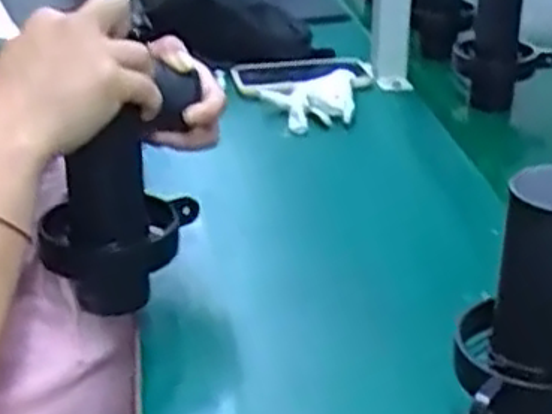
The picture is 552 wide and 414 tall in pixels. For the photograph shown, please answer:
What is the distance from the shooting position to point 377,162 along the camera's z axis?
108.8 centimetres

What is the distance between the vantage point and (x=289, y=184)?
1062 millimetres

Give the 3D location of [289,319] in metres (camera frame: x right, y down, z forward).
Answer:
(0.018, 0.145, 1.134)

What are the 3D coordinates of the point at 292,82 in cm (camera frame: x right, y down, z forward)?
(2.0, -14.9, 106.4)

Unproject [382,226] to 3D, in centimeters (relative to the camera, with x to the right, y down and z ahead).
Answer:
(13.7, 2.5, 112.7)

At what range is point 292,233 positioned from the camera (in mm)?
1098

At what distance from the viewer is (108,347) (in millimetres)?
667

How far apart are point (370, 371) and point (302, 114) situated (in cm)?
36.9

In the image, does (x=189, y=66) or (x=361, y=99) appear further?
(x=361, y=99)

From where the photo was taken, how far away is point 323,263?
1129mm

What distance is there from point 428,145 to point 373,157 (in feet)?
0.25

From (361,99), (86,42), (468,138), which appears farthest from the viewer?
(468,138)

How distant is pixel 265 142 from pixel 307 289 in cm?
21.3

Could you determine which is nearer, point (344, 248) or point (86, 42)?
point (86, 42)

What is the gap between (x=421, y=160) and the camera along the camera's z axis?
1.10 m

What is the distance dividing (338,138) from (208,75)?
0.36m

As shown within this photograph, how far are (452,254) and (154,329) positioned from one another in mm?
583

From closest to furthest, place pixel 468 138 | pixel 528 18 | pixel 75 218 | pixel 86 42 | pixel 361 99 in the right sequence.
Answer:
pixel 86 42 → pixel 75 218 → pixel 361 99 → pixel 468 138 → pixel 528 18

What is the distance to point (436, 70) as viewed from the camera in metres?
1.19

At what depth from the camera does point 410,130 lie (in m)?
1.09

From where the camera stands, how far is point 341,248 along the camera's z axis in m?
1.12

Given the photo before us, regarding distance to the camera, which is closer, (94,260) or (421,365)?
(94,260)
